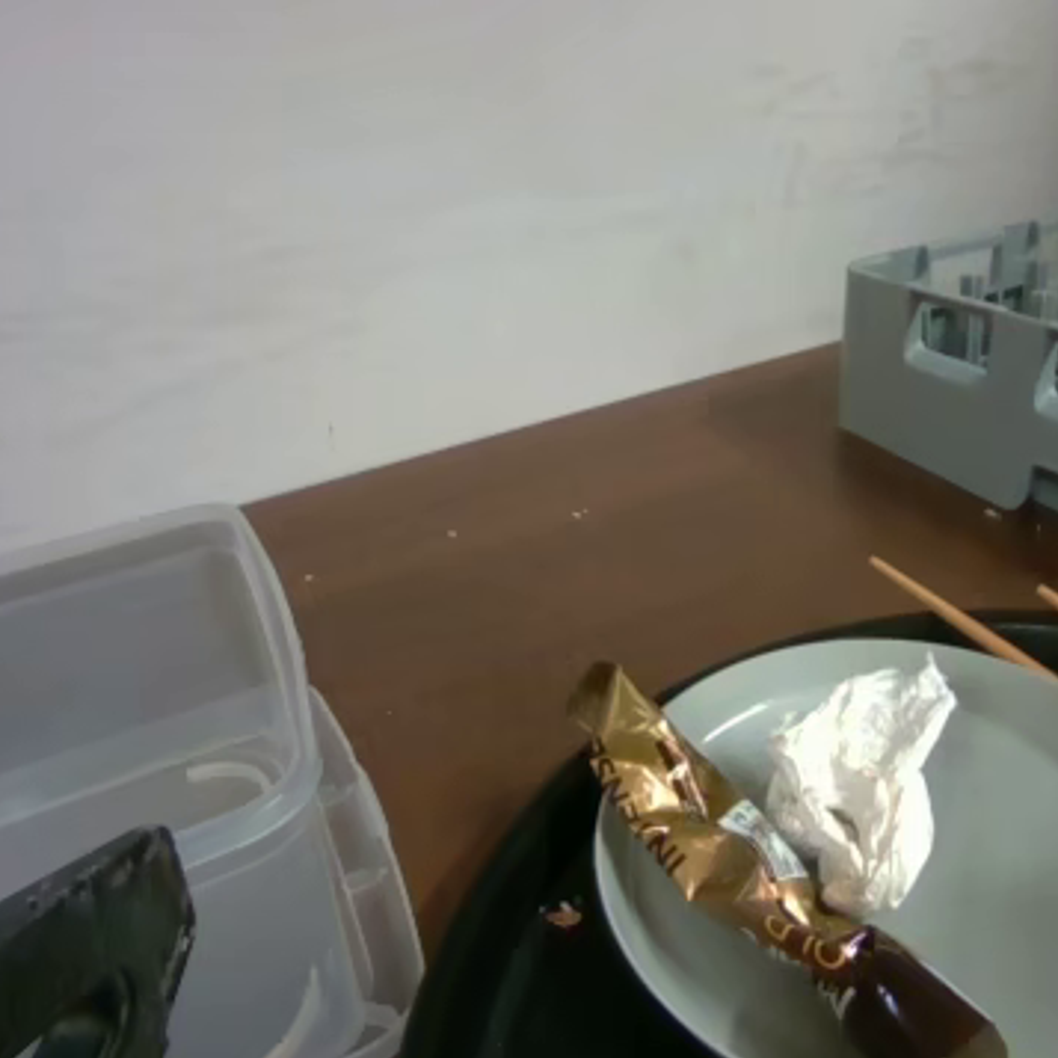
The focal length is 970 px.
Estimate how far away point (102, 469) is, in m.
0.56
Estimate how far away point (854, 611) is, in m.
0.44
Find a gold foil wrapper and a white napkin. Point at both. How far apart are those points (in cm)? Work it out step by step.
Gold foil wrapper: pixel (914, 1023), depth: about 22.5 cm
White napkin: pixel (849, 798), depth: about 29.0 cm
Difference in the image plane: about 3.6 cm
Depth difference = 29.0 - 22.5 = 6.5 cm
Total distance = sqrt(difference in the image plane^2 + depth difference^2) = sqrt(3.6^2 + 6.5^2) = 7.4 cm
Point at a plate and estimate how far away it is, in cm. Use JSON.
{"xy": [1047, 774], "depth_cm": 33.7}
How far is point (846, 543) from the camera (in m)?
0.50
